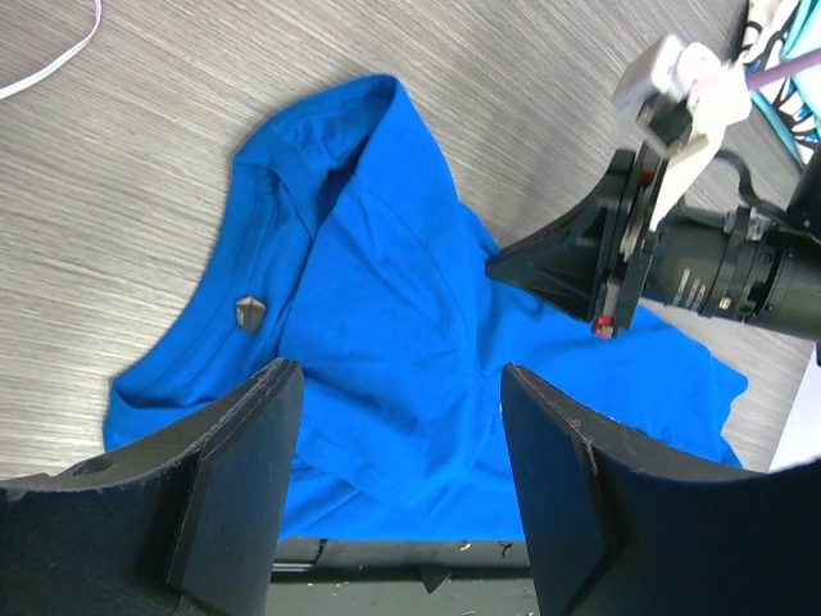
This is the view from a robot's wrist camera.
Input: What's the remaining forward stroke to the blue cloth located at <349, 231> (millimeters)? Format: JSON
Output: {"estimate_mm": 121}
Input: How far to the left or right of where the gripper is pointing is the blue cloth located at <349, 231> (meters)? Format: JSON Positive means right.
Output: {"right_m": -0.028}
